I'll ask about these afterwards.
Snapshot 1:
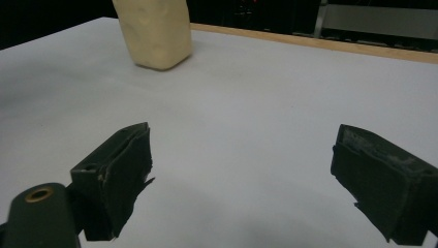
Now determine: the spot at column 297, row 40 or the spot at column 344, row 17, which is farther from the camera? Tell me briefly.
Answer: The spot at column 344, row 17, by depth.
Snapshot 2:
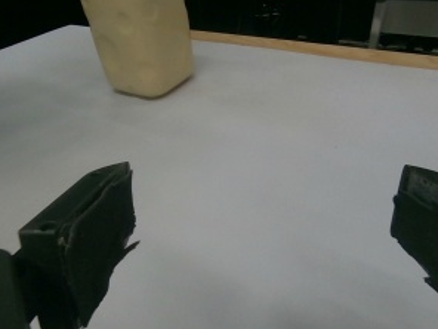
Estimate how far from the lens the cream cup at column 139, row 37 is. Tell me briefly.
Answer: Close to 30.9 centimetres.
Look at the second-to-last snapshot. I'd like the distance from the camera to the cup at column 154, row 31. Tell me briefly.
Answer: Roughly 30.3 centimetres.
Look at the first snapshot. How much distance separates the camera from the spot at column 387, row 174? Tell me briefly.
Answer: About 6.7 centimetres from the camera.
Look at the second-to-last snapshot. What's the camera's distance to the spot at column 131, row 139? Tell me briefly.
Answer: It's about 7.9 centimetres away.
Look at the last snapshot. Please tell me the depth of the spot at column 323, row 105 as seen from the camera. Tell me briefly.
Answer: It's about 30.9 centimetres away.
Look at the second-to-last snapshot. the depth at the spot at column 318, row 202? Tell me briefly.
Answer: 16.8 centimetres, roughly.
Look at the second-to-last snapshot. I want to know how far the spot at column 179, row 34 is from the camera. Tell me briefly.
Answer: The depth is 33.3 centimetres.
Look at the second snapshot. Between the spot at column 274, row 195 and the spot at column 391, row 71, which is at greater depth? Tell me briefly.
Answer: The spot at column 391, row 71.
